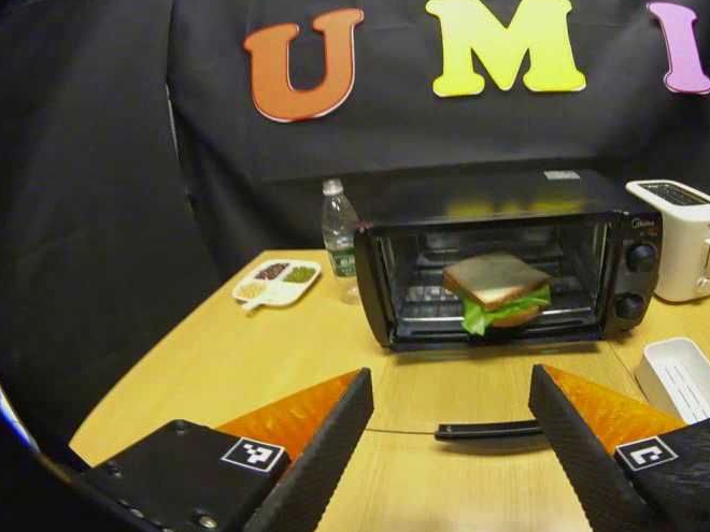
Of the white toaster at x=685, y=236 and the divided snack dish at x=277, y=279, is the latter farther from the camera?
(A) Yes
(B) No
(A)
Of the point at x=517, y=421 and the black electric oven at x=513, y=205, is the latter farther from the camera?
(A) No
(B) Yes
(B)
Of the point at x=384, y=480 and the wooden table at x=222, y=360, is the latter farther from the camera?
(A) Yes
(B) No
(A)
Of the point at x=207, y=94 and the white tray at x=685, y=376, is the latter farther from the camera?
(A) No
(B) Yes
(A)
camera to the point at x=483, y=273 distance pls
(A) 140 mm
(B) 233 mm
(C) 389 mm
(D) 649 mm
(C)
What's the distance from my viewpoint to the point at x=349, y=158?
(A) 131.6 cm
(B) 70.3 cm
(B)
